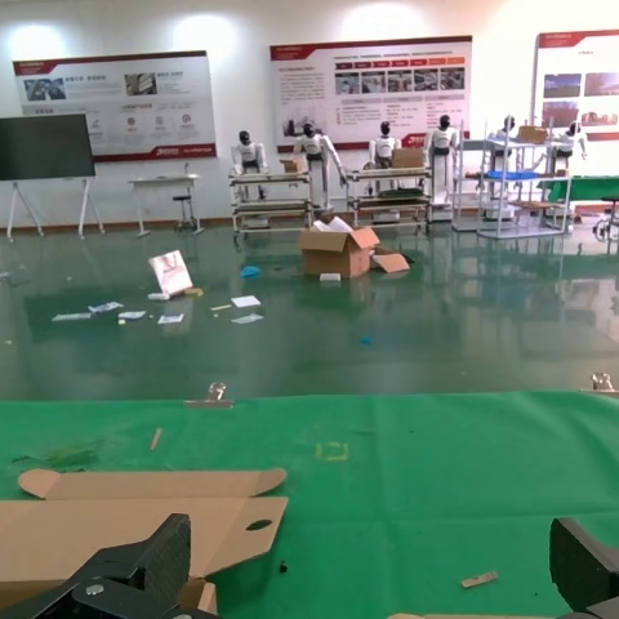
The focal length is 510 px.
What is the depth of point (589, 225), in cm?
709.4
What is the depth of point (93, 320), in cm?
358.9
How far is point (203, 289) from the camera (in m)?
4.298
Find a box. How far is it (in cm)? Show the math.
Pixel: (330, 252)
Endpoints: (303, 254), (369, 252)
Size in pixels = √((369 - 303)² + (254 - 252)²) = 66 px
Physical size ≈ 56.3 cm
Depth = focal length · physical size / size in pixels = 510 · 56.3 / 66 = 435.0 cm
